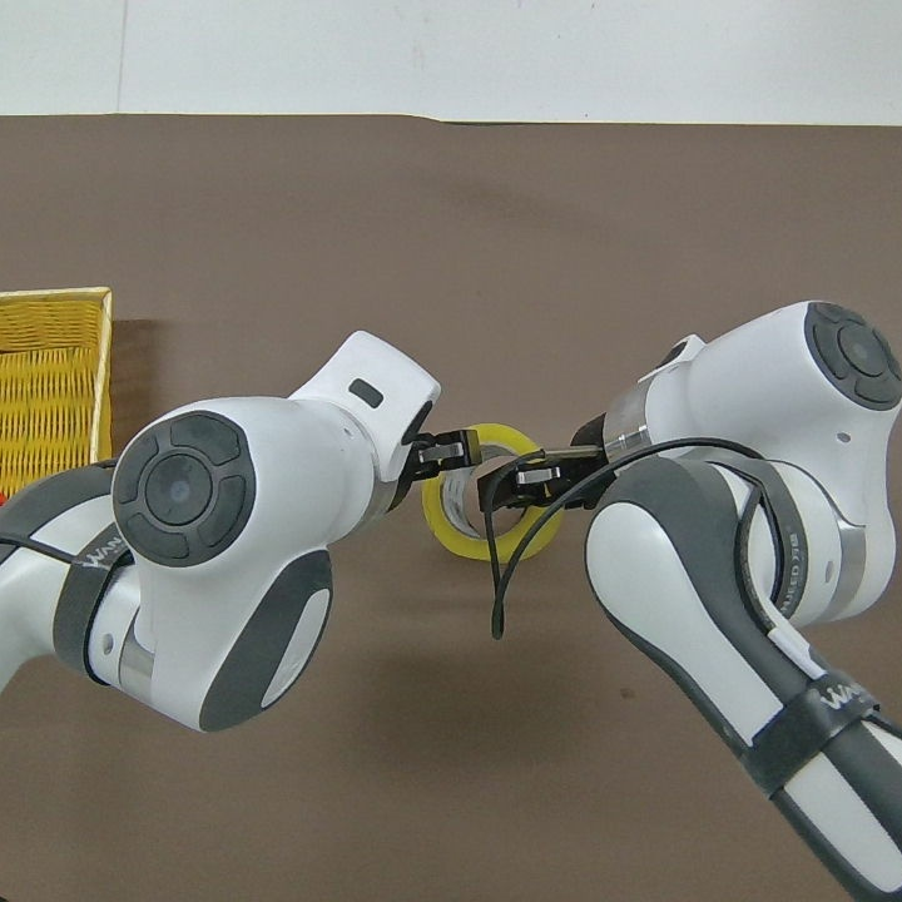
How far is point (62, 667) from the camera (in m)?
0.837
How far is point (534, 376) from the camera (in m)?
0.892
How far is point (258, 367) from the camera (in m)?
0.892
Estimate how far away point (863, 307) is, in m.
0.902
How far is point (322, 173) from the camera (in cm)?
92.5
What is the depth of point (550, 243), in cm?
91.5
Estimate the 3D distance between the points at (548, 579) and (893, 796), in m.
0.526
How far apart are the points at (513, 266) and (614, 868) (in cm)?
61.1
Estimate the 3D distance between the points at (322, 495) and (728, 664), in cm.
21.4
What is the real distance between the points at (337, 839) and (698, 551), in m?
0.577
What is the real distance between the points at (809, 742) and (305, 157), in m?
0.783
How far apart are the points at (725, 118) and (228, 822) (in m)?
0.889
